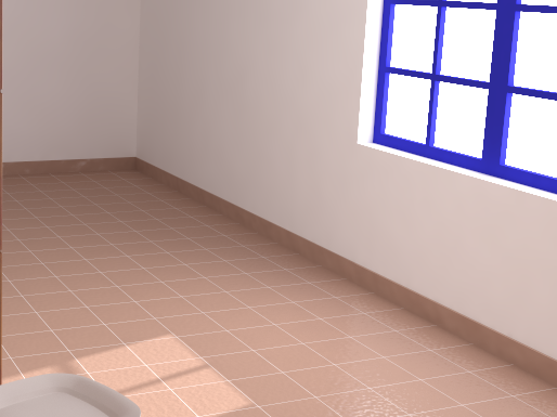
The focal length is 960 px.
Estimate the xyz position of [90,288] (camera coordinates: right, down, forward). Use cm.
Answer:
(-91, 39, 461)

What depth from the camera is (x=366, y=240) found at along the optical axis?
193 inches

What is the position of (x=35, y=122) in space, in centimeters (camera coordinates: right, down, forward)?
(-183, -64, 709)

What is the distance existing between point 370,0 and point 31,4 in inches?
123

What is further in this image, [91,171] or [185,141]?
[91,171]

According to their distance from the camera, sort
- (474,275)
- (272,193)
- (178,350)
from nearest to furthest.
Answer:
(178,350), (474,275), (272,193)

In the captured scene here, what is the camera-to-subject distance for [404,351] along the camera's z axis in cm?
410

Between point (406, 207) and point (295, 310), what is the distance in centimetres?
71

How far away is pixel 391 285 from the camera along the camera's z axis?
4728 mm

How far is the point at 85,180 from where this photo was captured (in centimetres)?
705

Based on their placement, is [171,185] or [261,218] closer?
[261,218]

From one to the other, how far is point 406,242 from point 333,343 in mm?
744

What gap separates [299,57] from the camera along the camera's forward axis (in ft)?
17.5

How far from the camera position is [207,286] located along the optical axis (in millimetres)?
4772

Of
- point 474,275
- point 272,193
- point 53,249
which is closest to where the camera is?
point 474,275

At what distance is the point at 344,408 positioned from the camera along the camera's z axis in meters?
3.51

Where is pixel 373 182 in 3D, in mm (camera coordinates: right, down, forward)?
(464, -130, 4820)

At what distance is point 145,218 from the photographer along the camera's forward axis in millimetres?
6040

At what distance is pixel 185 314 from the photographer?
4.35 m

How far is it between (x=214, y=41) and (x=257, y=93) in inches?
26.7

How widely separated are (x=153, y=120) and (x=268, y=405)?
4072 mm

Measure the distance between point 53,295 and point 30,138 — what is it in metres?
2.90

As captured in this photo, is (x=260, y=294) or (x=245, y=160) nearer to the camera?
(x=260, y=294)
